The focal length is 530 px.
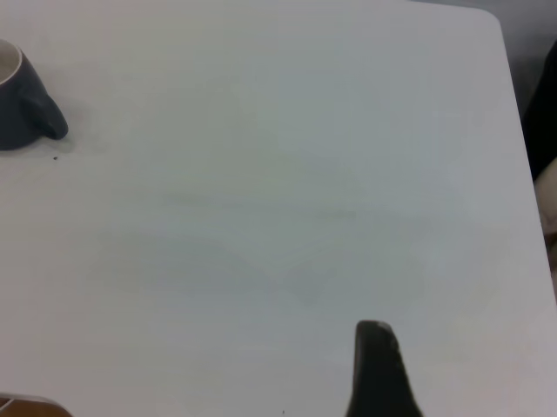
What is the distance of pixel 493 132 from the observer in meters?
0.612

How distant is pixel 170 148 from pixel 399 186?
25.0 cm

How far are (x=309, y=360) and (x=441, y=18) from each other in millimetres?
498

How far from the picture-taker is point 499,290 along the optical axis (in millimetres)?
509

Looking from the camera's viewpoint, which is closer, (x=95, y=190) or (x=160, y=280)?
(x=160, y=280)

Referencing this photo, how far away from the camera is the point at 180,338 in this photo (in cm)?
46.9

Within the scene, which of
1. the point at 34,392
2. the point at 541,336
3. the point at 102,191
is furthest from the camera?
the point at 102,191

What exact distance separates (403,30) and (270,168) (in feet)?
0.932

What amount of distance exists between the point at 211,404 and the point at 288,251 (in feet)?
0.518

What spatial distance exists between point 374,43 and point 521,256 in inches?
12.70

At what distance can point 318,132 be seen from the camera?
1.963 feet

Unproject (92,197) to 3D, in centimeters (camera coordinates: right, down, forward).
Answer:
(-18.3, -1.6, 53.8)

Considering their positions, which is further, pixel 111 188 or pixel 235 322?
pixel 111 188

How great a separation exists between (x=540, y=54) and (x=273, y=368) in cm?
64.0

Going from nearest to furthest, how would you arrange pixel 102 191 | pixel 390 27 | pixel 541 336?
1. pixel 541 336
2. pixel 102 191
3. pixel 390 27

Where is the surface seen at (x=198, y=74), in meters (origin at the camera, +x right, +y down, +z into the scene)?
(-0.090, -0.166, 0.635)

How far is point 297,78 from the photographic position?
640 mm

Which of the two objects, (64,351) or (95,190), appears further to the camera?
(95,190)

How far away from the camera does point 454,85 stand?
647 millimetres

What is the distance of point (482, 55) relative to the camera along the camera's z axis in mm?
677

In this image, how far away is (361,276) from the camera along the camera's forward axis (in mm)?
509

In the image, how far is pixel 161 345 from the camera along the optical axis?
0.465m

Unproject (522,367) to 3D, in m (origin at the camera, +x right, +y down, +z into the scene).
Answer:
(0.220, 0.137, 0.472)
